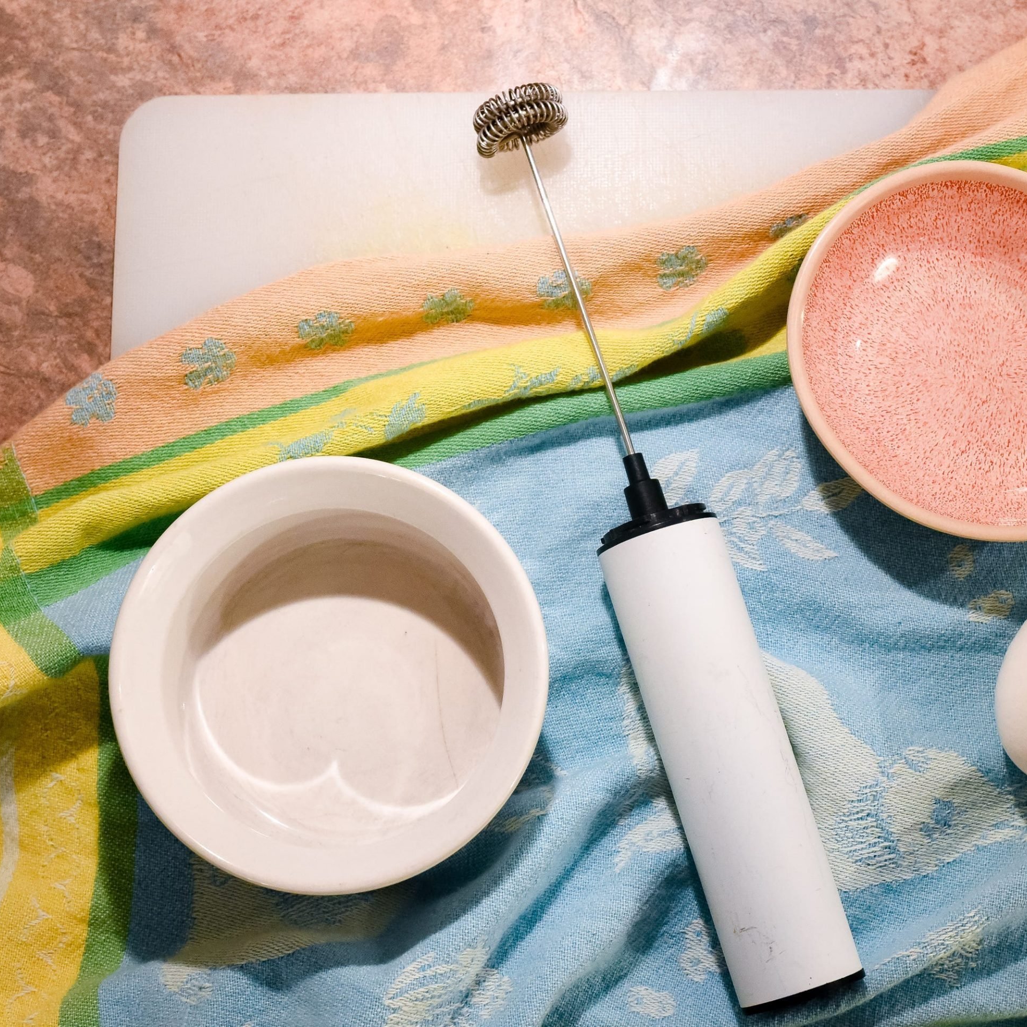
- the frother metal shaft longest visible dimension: 8 centimeters.
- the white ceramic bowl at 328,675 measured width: 10 centimeters.
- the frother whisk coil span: 2 centimeters.
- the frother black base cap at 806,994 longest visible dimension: 3 centimeters.
